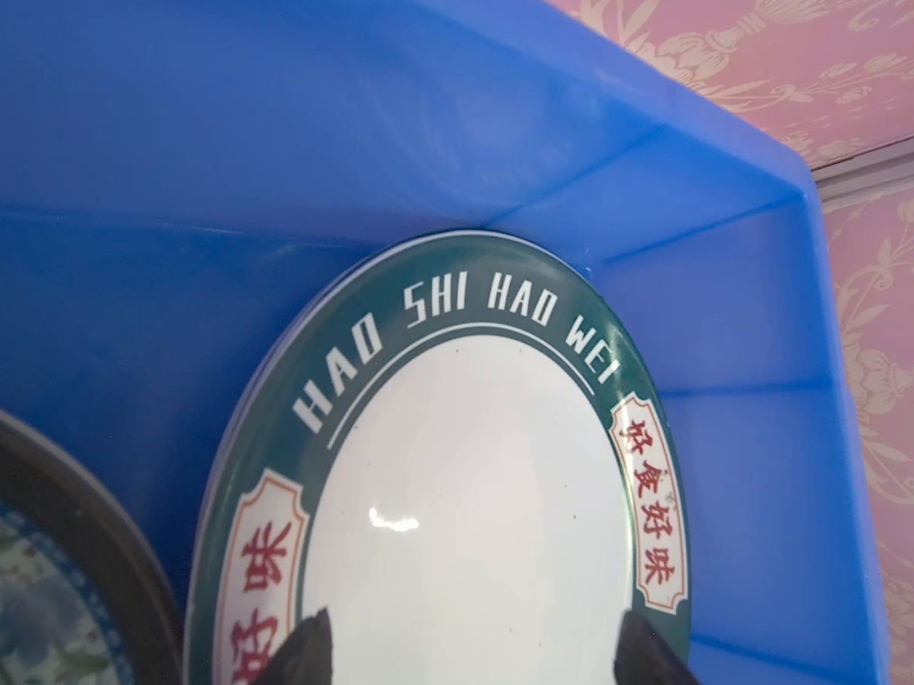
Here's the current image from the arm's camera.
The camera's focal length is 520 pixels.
Question: Once the photo is flipped top to bottom, which side of the frame holds the blue bin at x=95, y=117, left or right?
Answer: left

Question: Suppose I mirror this picture across its vertical axis. Would the blue bin at x=95, y=117 then appear on the right or left?
Answer: right

